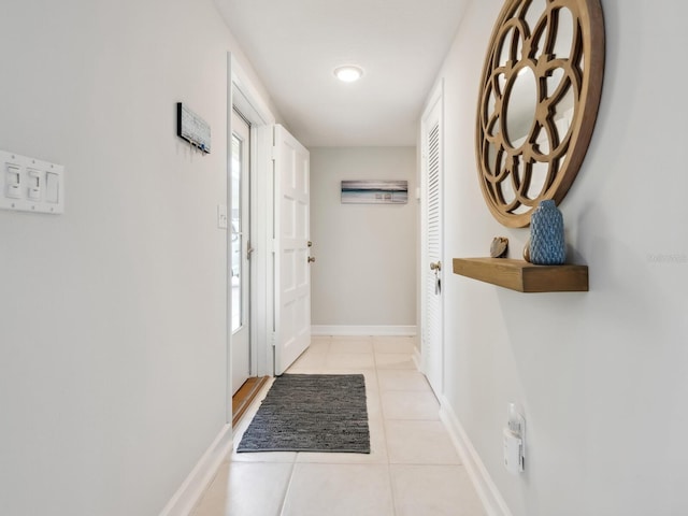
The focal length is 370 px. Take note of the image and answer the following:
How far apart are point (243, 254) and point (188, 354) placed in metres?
1.44

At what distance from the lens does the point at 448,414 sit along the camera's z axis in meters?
2.16

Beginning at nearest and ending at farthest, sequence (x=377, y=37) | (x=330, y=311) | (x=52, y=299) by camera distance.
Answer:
(x=52, y=299) < (x=377, y=37) < (x=330, y=311)

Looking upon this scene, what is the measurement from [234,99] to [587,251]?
2.31 metres

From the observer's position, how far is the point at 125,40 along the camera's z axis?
1130mm

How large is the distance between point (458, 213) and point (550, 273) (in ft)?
3.84

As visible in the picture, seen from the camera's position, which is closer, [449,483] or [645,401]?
[645,401]

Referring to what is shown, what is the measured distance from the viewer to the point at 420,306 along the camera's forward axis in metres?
3.23

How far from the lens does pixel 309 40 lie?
2156 mm

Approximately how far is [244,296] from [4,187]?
2.30 meters

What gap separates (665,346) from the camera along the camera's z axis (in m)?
0.65

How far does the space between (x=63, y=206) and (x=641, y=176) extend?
49.4 inches

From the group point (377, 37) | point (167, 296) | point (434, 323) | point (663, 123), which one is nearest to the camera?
point (663, 123)

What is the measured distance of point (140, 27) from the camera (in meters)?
1.21

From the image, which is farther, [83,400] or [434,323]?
[434,323]

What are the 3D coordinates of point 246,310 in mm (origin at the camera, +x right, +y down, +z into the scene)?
(-785, 421, 2988)

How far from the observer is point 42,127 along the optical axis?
2.72 feet

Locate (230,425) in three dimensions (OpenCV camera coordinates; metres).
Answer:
(-0.61, 0.90, 2.00)

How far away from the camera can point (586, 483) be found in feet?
2.87

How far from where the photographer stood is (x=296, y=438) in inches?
81.5

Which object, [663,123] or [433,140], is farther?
[433,140]

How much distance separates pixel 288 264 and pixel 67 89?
7.85 feet

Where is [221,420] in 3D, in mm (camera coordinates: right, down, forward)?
(-633, 845, 1921)
